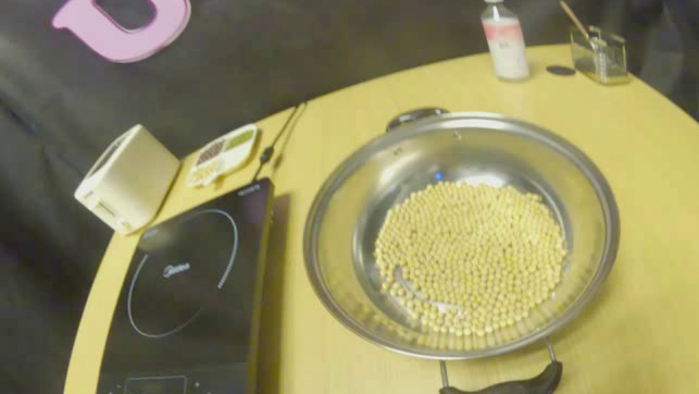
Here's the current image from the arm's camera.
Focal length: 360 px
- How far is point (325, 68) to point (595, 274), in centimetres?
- 64.2 cm
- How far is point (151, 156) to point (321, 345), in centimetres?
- 62.7 cm
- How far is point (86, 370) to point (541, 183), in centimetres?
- 81.0 cm
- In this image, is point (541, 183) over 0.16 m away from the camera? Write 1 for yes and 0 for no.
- 1
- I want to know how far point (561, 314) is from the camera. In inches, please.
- 7.8 in
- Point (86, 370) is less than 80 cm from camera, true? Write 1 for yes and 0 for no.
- 1
